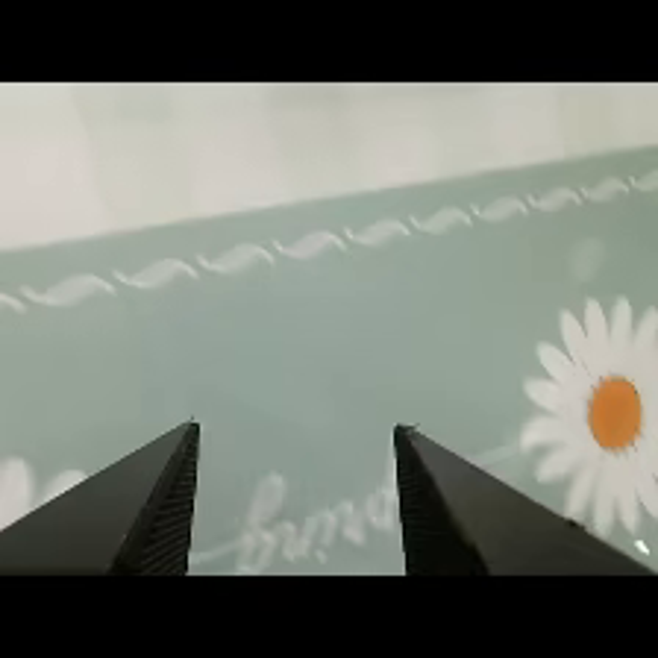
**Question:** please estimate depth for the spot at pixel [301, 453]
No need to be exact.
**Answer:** about 12 inches

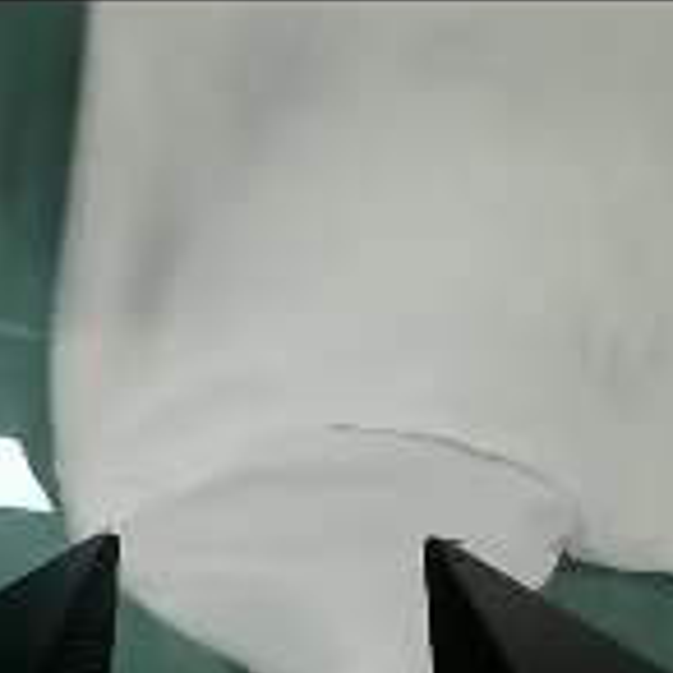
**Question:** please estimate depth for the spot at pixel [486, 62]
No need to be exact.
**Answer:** about 10 inches

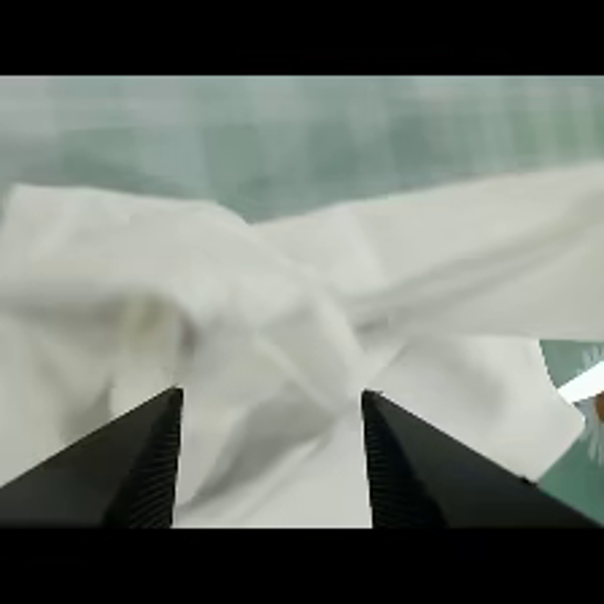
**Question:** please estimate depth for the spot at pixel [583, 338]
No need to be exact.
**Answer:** about 23 inches

